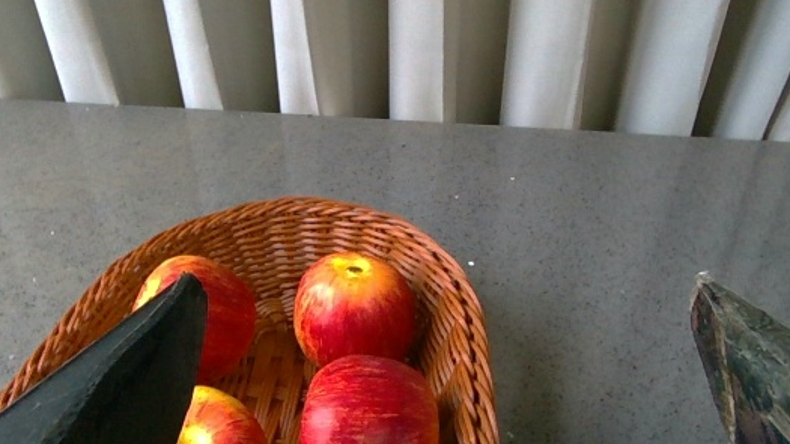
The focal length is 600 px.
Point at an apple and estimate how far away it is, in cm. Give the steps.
Position in the image: (370, 417)
Endpoints: (298, 437), (438, 437)
Size in pixels = 438 - 298 = 140 px
Physical size: about 6.2 cm
Depth = focal length * physical size / size in pixels = 600 * 6.2 / 140 = 26.6 cm
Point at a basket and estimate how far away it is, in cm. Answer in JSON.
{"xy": [267, 240], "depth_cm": 42.9}
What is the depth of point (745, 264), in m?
0.485
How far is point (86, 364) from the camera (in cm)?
7.5
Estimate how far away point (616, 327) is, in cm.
42.6
